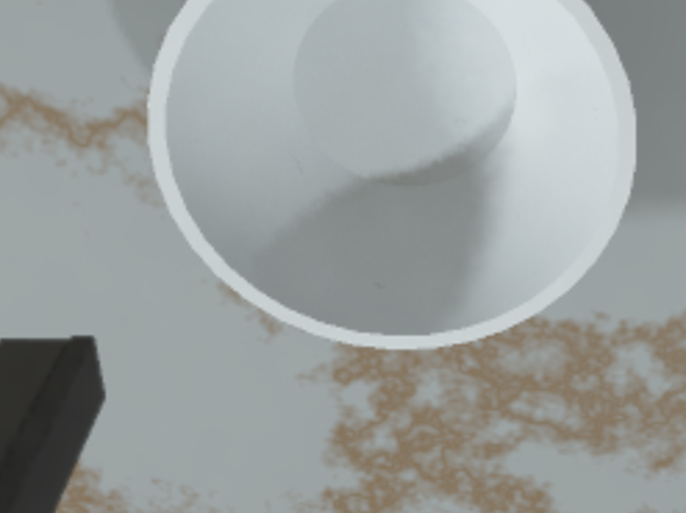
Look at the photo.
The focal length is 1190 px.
Please estimate how far the bowl at [392, 128] lies from the spot at [442, 70].

1.6 centimetres.

Please estimate how far the spot at [651, 439] lies from the spot at [581, 217].

7.6 centimetres.

Please estimate how far the spot at [598, 264] lies from the spot at [651, 162].

2.6 centimetres.

Which one is more in the foreground, the spot at [651, 439] or the spot at [581, 217]?

The spot at [581, 217].

Checking: how far is the spot at [651, 162] from my camera right now?

22.7 centimetres.

Could you estimate how far the bowl at [392, 128] is from the camera?

22.6 centimetres.

Range to the spot at [598, 264]?

24.1 centimetres.

Range to the spot at [442, 70]?

21.9 centimetres.

